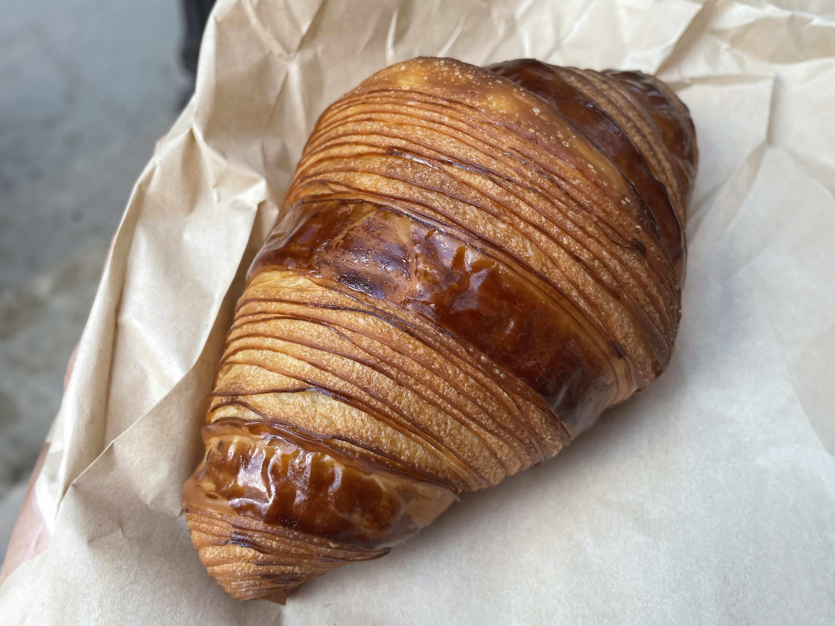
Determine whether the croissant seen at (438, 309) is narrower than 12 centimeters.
Yes
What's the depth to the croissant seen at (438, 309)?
~21.2 centimeters
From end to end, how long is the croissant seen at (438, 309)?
~15.0 centimeters
